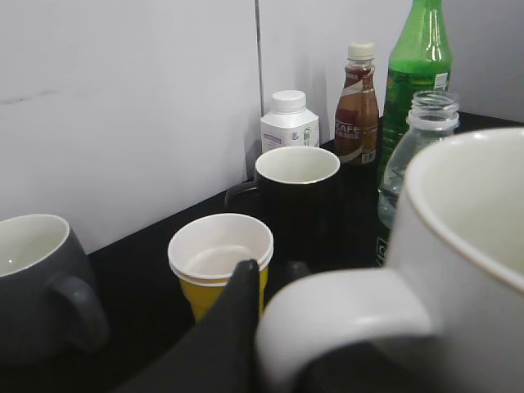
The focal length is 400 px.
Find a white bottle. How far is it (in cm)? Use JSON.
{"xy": [288, 122], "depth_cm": 41.4}
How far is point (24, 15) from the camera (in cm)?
29.4
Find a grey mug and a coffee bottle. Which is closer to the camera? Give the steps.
Grey mug: at (33, 279), depth ≈ 25.5 cm
Coffee bottle: at (358, 101), depth ≈ 47.3 cm
Compare the depths: 25.5 < 47.3
Answer: grey mug
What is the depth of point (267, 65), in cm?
46.5
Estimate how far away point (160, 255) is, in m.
0.372
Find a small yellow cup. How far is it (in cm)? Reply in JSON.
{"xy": [219, 262], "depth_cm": 27.5}
